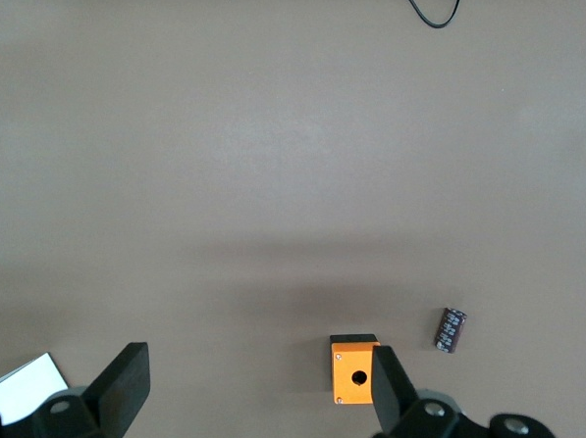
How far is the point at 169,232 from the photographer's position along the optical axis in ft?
1.907

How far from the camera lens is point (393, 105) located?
1.836ft

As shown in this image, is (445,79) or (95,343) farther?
(95,343)

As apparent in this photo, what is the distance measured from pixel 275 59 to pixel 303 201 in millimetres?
213

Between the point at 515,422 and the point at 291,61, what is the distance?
1.775 ft

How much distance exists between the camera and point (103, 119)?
0.564 metres

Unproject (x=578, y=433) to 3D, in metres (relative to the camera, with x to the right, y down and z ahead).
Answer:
(0.456, 0.343, 0.609)

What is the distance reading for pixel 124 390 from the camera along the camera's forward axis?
0.127 meters

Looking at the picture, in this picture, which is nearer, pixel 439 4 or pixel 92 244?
pixel 439 4

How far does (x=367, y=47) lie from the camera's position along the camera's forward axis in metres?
0.551

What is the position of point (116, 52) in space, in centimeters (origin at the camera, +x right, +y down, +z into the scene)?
(-26.2, -24.7, 55.4)

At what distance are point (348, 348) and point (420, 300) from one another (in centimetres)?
13.8

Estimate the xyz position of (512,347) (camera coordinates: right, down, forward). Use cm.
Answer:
(34.5, 20.2, 59.6)

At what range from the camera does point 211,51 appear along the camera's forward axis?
55.3 cm

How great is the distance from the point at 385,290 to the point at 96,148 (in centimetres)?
49.1

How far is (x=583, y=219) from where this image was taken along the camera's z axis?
575mm

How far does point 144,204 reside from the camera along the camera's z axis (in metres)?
0.577

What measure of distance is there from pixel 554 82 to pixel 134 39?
0.619 metres

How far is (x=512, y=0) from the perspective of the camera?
0.543 m

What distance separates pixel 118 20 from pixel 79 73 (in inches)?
3.89
